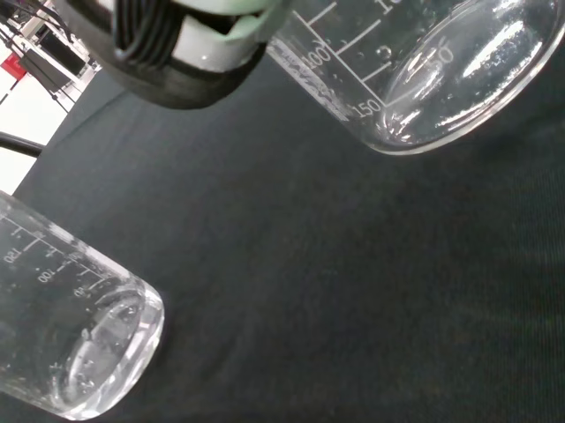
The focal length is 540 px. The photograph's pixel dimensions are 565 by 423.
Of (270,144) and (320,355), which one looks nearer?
(320,355)

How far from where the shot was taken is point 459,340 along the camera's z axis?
134mm

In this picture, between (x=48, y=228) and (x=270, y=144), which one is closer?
(x=48, y=228)

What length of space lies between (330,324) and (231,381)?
0.040 metres

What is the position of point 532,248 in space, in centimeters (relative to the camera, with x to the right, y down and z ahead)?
(6.2, 0.9, 13.7)

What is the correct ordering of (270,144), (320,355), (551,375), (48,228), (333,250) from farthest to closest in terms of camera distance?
1. (270,144)
2. (48,228)
3. (333,250)
4. (320,355)
5. (551,375)

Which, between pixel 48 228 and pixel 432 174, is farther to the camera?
pixel 48 228

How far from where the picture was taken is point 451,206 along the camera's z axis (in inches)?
6.44

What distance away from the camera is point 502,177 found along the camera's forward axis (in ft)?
0.518

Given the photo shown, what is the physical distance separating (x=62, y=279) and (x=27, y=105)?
17.584ft

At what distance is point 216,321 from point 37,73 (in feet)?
17.896

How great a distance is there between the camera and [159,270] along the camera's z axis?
0.263 m

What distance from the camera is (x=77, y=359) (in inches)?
8.19

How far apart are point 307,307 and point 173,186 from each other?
0.166 m

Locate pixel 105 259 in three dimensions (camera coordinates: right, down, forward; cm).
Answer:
(-7.6, 2.0, 22.9)

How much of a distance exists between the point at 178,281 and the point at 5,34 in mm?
5469

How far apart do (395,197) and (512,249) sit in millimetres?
49

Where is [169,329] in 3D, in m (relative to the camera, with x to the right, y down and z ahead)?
(-0.048, 0.049, 0.224)

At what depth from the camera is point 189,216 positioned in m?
0.279

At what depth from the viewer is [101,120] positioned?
0.557 metres

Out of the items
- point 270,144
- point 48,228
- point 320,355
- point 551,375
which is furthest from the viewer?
point 270,144

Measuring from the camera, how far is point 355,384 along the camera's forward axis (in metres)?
0.146

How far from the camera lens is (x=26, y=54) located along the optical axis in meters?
4.955
